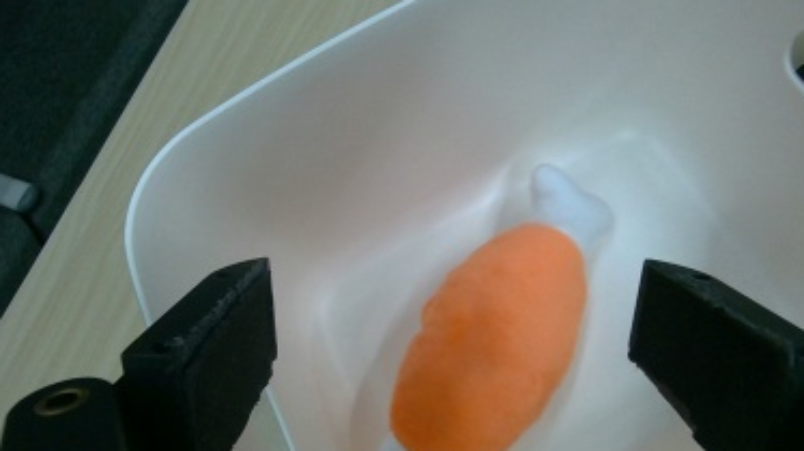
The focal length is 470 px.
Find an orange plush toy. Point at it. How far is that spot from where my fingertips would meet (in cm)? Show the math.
Where the fingertips would meet: pixel (452, 286), depth ≈ 11.4 cm
Orange plush toy: pixel (491, 353), depth ≈ 20.6 cm
Forward = object depth - fingertip depth = 20.6 - 11.4 = 9.2 cm
Right of the fingertips ≈ 2.5 cm
Down from the fingertips ≈ 3.6 cm
Distance = √(forward² + right² + down²) = √(9.2² + 2.5² + 3.6²) = 10.2 cm
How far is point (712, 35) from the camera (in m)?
0.215
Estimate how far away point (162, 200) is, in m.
0.140
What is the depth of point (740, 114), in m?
0.227
